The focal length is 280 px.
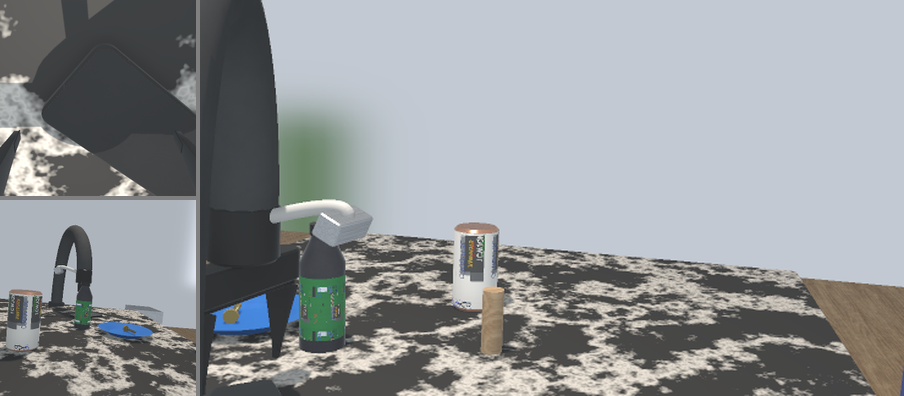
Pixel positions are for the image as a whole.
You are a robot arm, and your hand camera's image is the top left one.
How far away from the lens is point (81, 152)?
21.9cm

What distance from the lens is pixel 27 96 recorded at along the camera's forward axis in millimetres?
194

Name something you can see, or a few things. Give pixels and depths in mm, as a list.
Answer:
- phone [134, 124]: 199 mm

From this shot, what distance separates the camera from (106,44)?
173mm

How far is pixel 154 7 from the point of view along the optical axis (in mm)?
170

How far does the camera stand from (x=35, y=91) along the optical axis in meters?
0.192

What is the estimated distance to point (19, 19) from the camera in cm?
16.8

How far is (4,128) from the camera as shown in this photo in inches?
8.08
